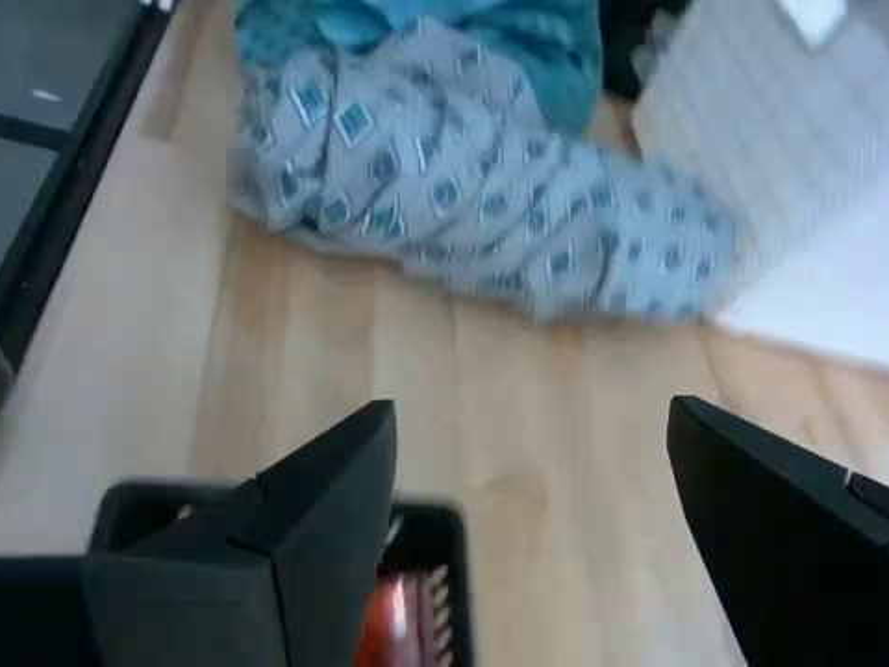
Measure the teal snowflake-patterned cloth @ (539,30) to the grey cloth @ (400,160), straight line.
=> 8.1 inches
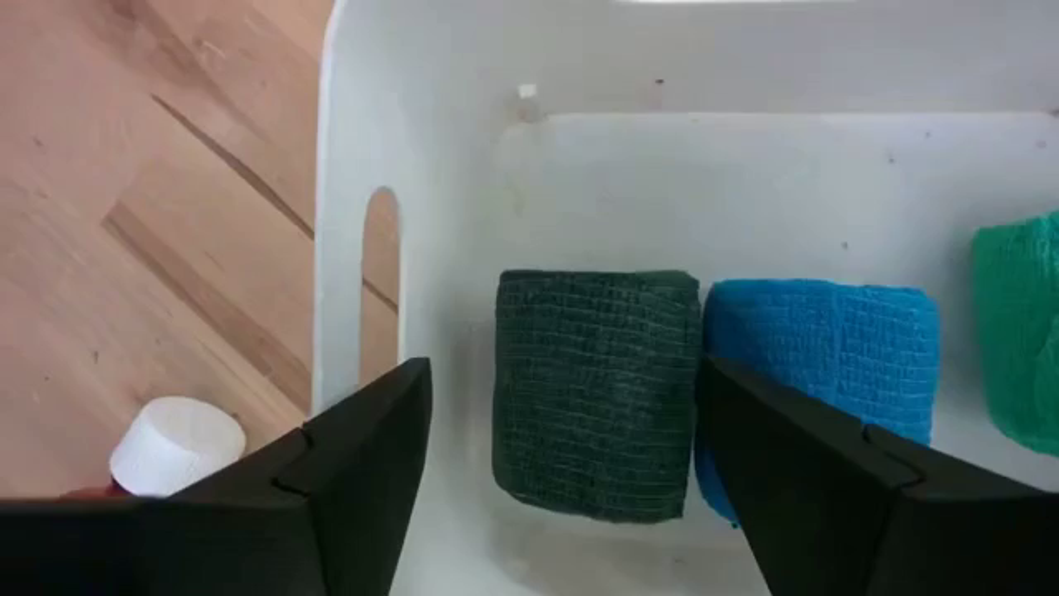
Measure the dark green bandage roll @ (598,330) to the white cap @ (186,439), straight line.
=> 4.8 inches
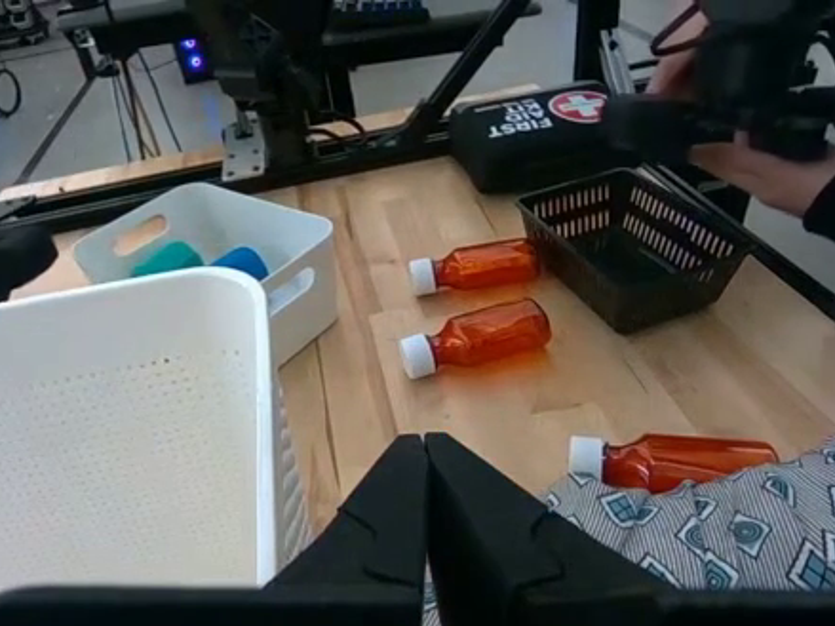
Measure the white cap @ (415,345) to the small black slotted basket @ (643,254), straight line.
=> 9.5 inches
